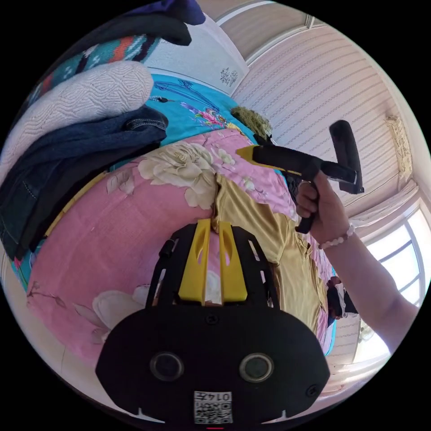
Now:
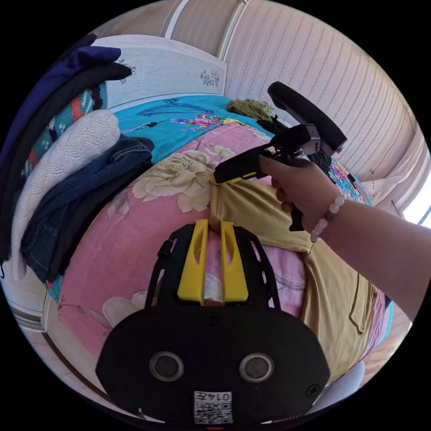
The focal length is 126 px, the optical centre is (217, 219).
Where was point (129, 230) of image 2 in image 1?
[133, 214]
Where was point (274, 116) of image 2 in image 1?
[270, 135]
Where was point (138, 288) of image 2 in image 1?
[141, 282]
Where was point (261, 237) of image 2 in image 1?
hidden
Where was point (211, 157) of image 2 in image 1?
[214, 158]
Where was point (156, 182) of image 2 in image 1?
[164, 167]
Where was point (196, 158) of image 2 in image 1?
[202, 154]
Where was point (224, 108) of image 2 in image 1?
[228, 110]
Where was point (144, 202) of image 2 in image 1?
[151, 185]
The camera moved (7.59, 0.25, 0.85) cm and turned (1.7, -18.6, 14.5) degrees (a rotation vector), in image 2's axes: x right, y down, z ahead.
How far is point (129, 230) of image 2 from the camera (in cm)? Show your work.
Same point in image 1: (133, 214)
Lens distortion: too large to triangulate
Estimated depth ≈ 16.2 cm
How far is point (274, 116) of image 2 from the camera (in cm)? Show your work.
Same point in image 1: (270, 135)
Lens distortion: too large to triangulate
Estimated depth ≈ 90.6 cm
